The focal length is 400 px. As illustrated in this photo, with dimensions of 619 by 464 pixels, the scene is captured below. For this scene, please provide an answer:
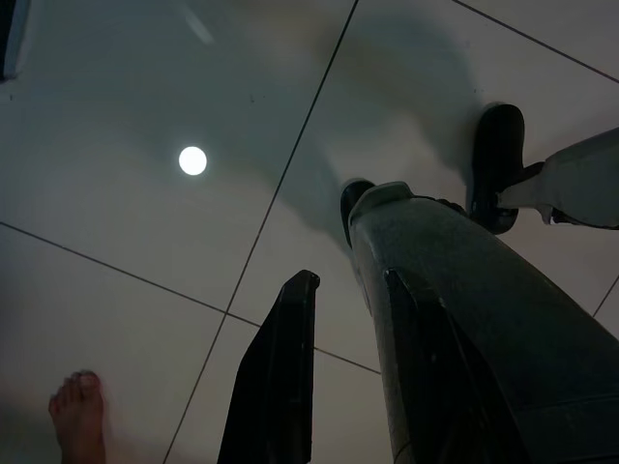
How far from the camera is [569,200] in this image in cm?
34.8

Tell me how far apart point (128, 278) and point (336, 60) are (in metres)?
0.46

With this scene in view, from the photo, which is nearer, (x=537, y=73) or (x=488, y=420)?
(x=488, y=420)

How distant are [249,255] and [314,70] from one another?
0.29 metres

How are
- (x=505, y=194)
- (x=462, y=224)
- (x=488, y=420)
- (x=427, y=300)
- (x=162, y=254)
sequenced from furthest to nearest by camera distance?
(x=162, y=254) → (x=505, y=194) → (x=462, y=224) → (x=427, y=300) → (x=488, y=420)

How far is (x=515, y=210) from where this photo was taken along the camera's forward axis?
519 mm

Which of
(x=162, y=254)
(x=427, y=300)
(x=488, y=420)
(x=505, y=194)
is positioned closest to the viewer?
(x=488, y=420)

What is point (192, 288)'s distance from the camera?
628mm

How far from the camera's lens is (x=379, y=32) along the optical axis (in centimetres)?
52.8

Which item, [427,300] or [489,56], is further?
[489,56]

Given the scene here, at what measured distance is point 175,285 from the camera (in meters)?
0.63

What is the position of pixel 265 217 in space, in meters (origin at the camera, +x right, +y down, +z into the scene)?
(-0.076, -0.021, 0.597)

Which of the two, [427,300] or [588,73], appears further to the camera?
[588,73]

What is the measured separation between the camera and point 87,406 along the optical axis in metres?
0.66

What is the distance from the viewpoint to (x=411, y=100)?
554mm

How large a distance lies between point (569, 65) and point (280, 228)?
1.569ft

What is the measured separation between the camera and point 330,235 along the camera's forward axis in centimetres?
60.4

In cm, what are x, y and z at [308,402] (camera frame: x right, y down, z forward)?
(-0.1, 3.2, 7.3)

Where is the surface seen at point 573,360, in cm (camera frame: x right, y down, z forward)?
(6.5, 3.3, 9.9)

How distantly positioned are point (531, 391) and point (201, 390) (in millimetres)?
681

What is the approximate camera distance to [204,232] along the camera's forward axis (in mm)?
604

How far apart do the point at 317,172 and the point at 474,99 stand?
0.810ft

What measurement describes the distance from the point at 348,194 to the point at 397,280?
47.3 centimetres
